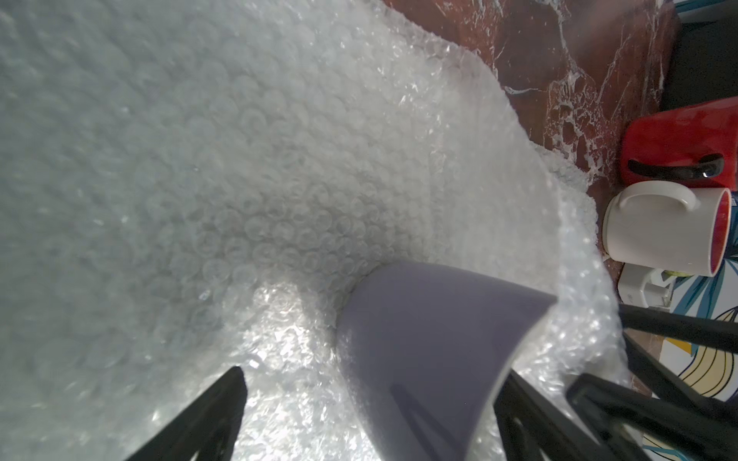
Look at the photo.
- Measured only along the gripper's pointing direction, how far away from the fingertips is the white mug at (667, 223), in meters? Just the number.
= 0.17
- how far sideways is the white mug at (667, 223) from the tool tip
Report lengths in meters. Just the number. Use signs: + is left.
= -0.31
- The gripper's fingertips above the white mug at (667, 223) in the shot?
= no
